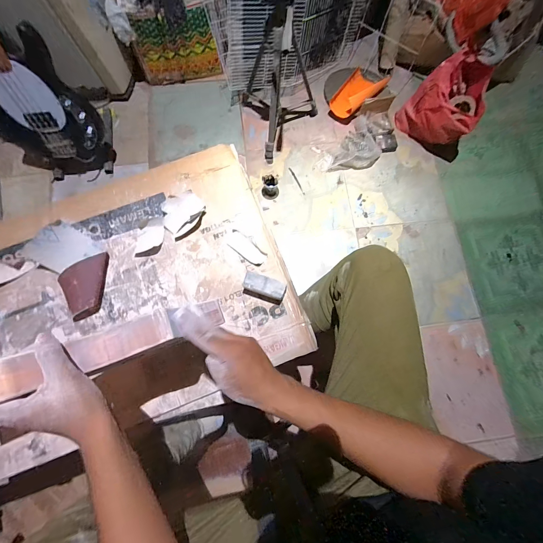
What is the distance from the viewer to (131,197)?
661mm

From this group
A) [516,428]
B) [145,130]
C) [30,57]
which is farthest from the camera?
[145,130]

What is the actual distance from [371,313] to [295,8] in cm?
105.9

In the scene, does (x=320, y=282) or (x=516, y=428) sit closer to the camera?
(x=320, y=282)

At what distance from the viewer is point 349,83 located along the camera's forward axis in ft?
4.00

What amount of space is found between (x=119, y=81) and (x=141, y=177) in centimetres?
81.4

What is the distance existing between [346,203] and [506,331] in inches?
29.56

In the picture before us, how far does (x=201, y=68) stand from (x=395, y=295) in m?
1.25

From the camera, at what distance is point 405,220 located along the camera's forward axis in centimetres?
112.3

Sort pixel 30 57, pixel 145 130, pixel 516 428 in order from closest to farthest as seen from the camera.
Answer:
1. pixel 30 57
2. pixel 516 428
3. pixel 145 130

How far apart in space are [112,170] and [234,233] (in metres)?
0.81

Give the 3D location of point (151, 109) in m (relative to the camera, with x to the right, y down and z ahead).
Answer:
(-0.516, -0.695, 1.226)

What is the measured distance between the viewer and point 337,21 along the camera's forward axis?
1.12m

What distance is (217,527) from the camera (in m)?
0.41

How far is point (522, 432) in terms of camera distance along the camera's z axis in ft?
3.17

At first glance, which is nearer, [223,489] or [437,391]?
[223,489]

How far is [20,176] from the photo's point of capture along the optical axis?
1.17 m

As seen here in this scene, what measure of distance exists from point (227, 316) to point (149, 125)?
1021 mm

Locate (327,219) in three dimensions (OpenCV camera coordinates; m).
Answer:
(0.222, -0.206, 1.136)

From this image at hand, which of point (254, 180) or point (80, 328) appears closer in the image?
point (80, 328)

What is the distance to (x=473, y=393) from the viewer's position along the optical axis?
0.99 m

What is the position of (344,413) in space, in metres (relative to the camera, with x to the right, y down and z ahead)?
(0.093, 0.183, 0.367)

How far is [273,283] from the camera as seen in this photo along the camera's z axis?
60.4 centimetres
